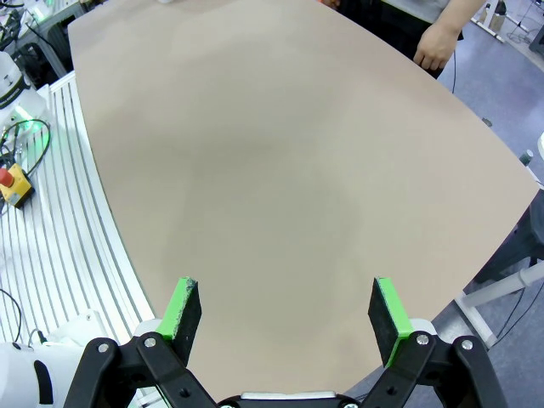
Prompt: Please determine whether point (490,161) is closer to the camera than point (475,110). Return a boolean.
Response: True

Prompt: From the camera's point of view, which is nearer: point (535,190) or point (104,306)?
Response: Point (535,190)

Prompt: Note to self: check how much farther point (495,69) is from the camera than point (349,112).
Response: 1.396 m

Prompt: Compute the depth of point (423,138) in camera coordinates.
Response: 0.429 m

Prompt: I need the actual distance from point (495,69) to point (475,110), not the on-screen one.
Response: 0.746 m

Prompt: distance from point (490,161) to point (423,138)?
Response: 0.125 m

